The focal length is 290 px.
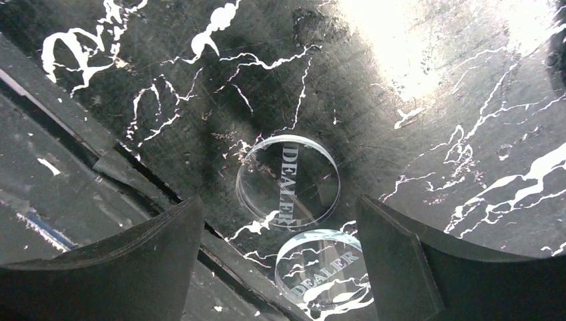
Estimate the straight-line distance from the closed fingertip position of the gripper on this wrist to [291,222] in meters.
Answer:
0.032

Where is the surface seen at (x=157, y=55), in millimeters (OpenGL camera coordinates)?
(-62, 53, -141)

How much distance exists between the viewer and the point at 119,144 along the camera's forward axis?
0.540 ft

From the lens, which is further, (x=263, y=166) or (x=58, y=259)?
(x=263, y=166)

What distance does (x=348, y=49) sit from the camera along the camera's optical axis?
0.135 metres

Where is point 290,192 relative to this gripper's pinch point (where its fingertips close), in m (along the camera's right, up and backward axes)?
(0.006, 0.002, -0.017)

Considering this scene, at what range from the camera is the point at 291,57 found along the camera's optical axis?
13.8 cm

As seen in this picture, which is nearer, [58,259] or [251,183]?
[58,259]

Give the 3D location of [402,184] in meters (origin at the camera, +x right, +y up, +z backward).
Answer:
(0.067, -0.012, -0.163)

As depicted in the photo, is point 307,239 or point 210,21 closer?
point 210,21

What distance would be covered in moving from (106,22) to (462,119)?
0.181 metres

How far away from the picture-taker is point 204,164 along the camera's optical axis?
0.166 m

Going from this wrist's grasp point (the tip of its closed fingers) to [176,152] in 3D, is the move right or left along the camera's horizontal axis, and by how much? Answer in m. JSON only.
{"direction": "left", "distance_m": 0.059}

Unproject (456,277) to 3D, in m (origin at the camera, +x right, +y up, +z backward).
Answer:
(0.038, -0.025, -0.063)

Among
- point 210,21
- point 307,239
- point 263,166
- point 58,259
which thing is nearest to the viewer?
point 58,259

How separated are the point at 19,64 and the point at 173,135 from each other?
0.086m

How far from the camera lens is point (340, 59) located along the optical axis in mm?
137

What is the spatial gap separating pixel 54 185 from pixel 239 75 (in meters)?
0.143

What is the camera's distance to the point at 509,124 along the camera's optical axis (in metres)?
0.145

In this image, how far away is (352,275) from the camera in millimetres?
191

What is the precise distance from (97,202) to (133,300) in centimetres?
13.5

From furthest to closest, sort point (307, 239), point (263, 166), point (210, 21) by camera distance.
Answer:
point (307, 239), point (263, 166), point (210, 21)

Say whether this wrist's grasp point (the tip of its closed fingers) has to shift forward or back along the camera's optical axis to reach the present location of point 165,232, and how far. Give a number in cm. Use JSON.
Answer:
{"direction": "back", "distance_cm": 5.1}

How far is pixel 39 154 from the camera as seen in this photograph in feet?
0.574

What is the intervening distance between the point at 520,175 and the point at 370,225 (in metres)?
0.099

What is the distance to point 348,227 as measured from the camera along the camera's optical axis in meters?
0.178

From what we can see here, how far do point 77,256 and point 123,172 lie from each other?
112 mm
